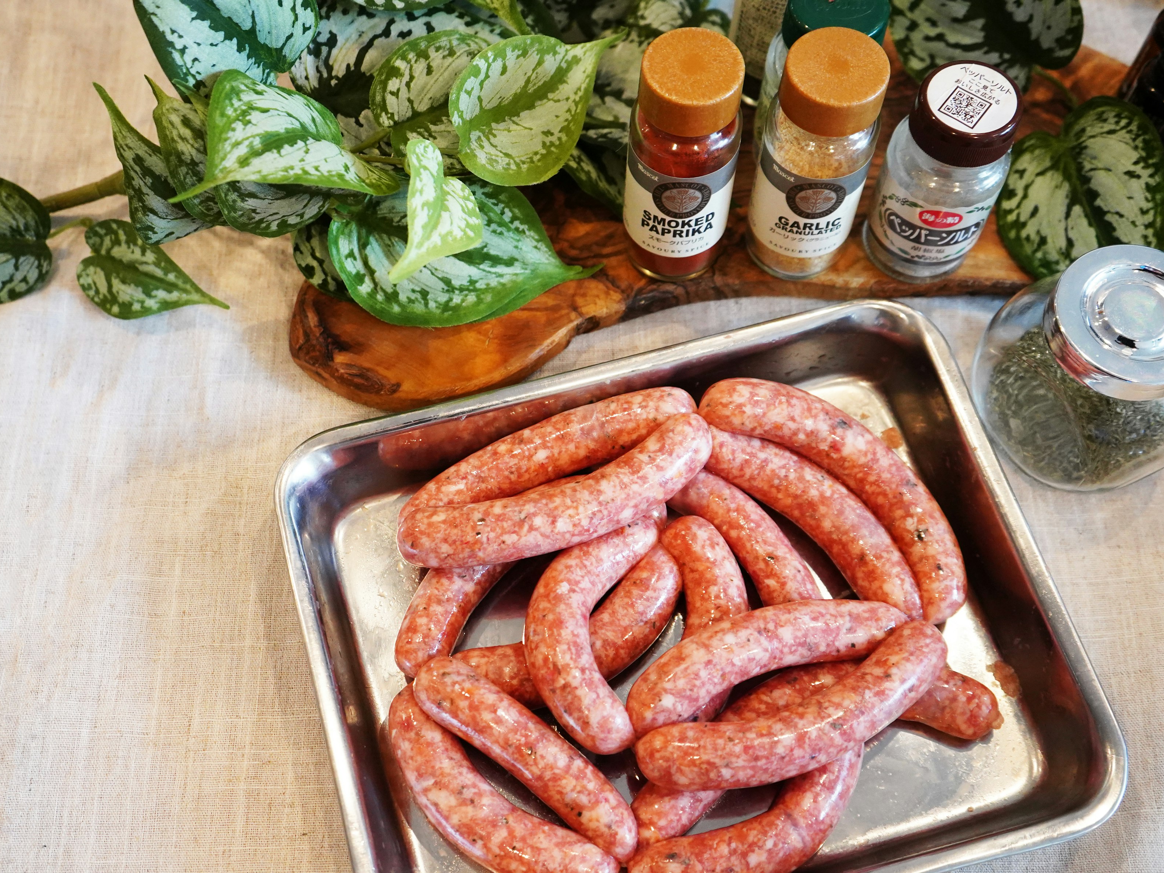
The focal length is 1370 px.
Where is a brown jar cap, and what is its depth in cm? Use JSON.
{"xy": [691, 82], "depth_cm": 51.3}
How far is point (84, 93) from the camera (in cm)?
70.4
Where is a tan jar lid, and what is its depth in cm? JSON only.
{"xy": [835, 82], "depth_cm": 51.5}
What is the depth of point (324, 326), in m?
0.615
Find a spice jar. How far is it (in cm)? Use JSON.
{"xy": [815, 151], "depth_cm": 54.8}
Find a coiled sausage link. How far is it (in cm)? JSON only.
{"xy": [800, 721], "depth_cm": 48.3}
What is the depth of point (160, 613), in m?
0.589
